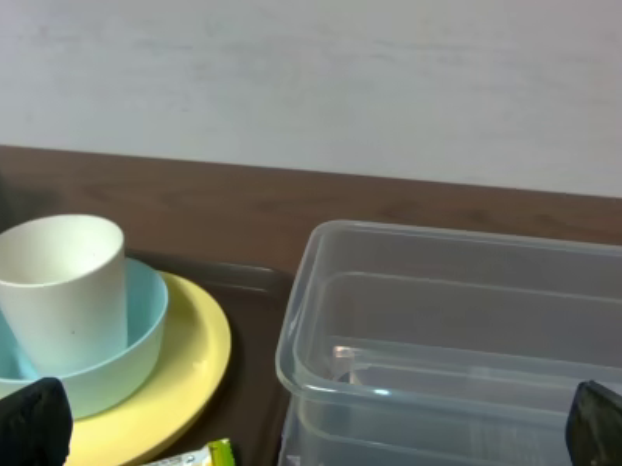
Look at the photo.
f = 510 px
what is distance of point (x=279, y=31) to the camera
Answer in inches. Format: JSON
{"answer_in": 21.6}
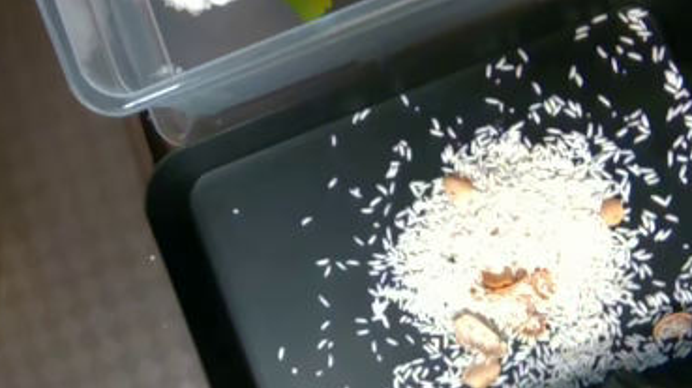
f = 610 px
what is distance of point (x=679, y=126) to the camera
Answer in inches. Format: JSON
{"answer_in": 12.0}
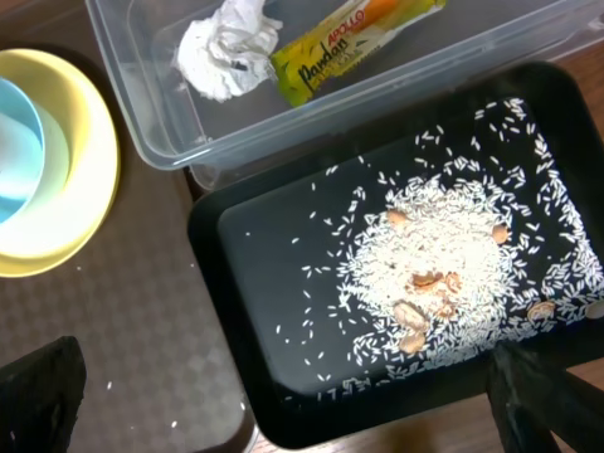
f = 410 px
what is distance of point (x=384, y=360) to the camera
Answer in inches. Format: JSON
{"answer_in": 12.1}
